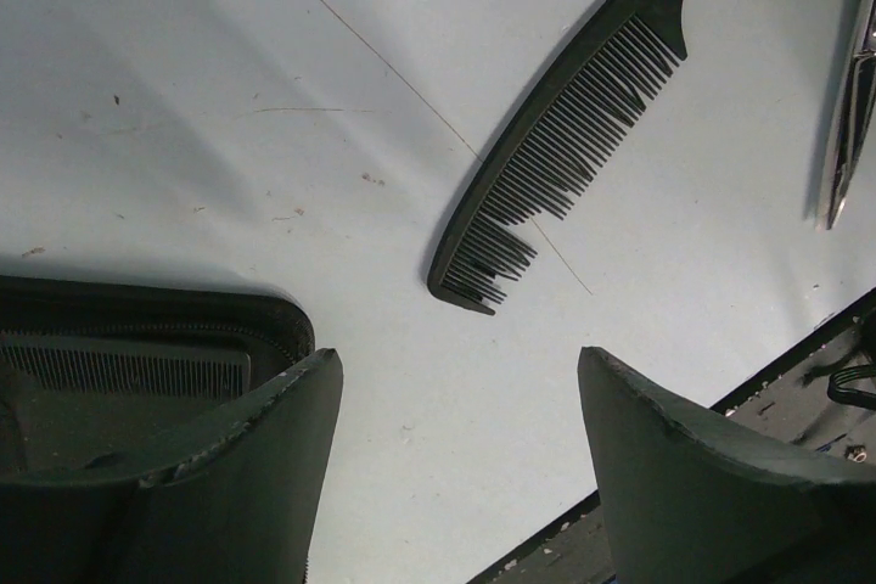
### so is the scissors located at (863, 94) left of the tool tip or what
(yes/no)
no

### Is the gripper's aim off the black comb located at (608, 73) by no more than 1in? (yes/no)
no

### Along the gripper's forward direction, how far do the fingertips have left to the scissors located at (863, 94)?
The fingertips would come level with the scissors located at (863, 94) after a forward move of 8.5cm.

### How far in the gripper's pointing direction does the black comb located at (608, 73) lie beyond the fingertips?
The axial distance from the jaws to the black comb located at (608, 73) is 7.9cm.

